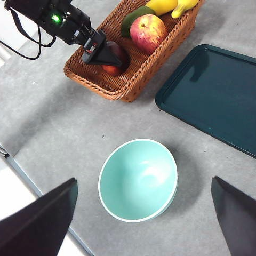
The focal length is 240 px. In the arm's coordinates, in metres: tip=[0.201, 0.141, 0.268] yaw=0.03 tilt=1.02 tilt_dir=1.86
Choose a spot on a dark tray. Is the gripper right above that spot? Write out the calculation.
Dark tray: pixel (239, 104)
Spot straight below the gripper: (214, 250)
Offset right in the image ≈ 0.073 m
Offset up in the image ≈ 0.212 m
Image right, in the arm's axes = (cos(yaw), sin(yaw)) = (cos(0.03), sin(0.03)) = (1.000, 0.030)
Image up, in the arm's axes = (-sin(yaw), cos(yaw)) = (-0.030, 1.000)
Move = offset right · image right + offset up · image up = 0.073 · (1.000, 0.030) + 0.212 · (-0.030, 1.000) = (0.067, 0.214) m
Goal = tip + move = (0.201, 0.141) + (0.067, 0.214) = (0.268, 0.355) m
Distance to move = √(0.067² + 0.214²) = 0.224 m
Lined up (within 0.02 m)? 0.224 ≥ 0.02, so no
